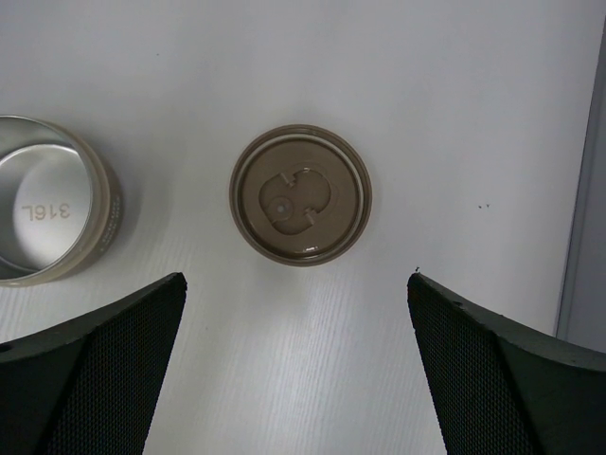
In the pointing direction, the distance still to close between the jaws and the brown lid seen at 299,191 is 14cm.
